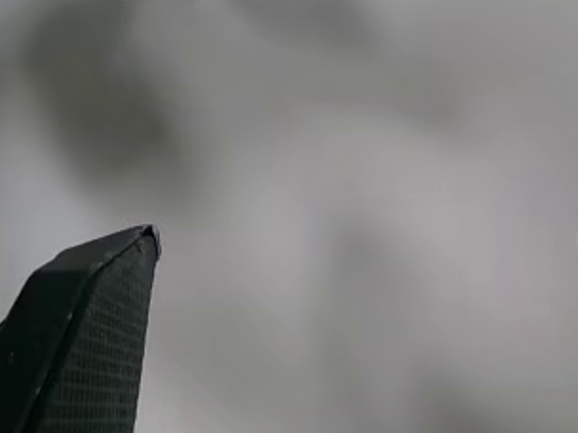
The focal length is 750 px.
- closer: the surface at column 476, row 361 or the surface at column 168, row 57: The surface at column 476, row 361.
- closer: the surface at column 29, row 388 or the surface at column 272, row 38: The surface at column 29, row 388.
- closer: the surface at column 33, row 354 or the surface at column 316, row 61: The surface at column 33, row 354.
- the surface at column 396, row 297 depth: 15.3 cm.
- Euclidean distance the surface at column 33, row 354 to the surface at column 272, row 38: 15.6 cm.
